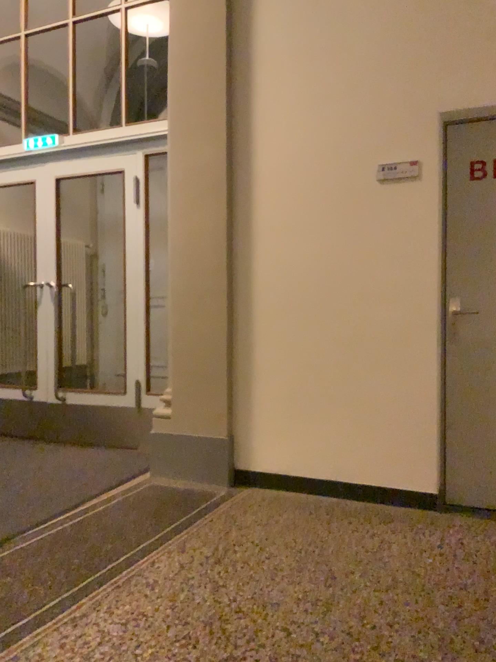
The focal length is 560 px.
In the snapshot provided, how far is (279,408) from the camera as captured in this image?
318 centimetres

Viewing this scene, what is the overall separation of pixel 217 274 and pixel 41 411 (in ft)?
6.76

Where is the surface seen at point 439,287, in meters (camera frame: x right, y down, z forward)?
(1.00, -0.19, 2.89)

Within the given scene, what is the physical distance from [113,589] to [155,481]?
1.28 meters

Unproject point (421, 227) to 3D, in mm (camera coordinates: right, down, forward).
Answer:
(897, -495, 2863)

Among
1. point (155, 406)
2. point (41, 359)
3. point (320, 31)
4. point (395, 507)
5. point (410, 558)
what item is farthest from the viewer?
point (41, 359)

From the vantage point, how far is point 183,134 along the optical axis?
3.32 m

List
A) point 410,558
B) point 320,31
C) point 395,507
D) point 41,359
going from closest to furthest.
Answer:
point 410,558, point 395,507, point 320,31, point 41,359

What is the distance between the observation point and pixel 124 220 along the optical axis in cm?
409

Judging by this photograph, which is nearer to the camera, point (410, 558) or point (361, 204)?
point (410, 558)

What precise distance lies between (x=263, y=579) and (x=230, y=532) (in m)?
0.46

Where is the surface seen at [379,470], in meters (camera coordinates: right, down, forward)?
(0.71, 0.78, 2.96)

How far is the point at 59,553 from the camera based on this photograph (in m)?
2.28

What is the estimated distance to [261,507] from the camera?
112 inches

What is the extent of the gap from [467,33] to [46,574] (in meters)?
3.09

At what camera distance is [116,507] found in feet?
9.28

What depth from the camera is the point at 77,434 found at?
4.27 meters

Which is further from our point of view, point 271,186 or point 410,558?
point 271,186

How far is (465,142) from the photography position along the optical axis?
2.87 meters

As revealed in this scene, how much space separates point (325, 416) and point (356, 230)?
1.03 meters

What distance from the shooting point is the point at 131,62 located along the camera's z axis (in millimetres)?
4117

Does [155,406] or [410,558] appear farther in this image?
[155,406]

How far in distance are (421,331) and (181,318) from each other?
139 centimetres
